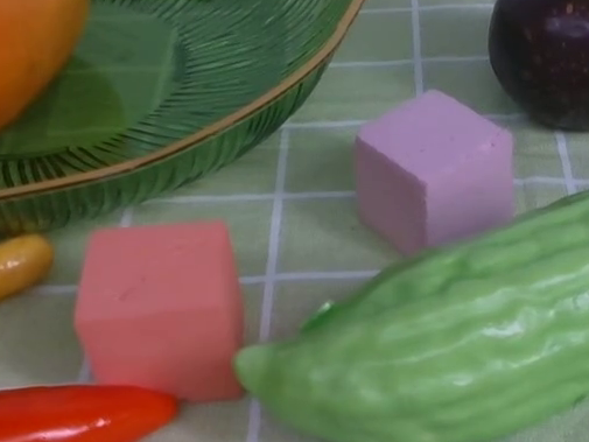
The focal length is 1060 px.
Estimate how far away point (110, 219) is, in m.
0.342
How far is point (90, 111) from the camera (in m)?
0.392
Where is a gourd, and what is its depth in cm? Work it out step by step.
Position in the image: (493, 314)
Endpoints: (456, 244), (529, 426)
Apparent span = sqrt((529 - 456)^2 + (426 - 244)^2) = 196 px
Physical span: about 4.9 cm
Depth = focal length * physical span / apparent span = 1060 * 4.9 / 196 = 26.5 cm
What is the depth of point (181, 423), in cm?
28.3
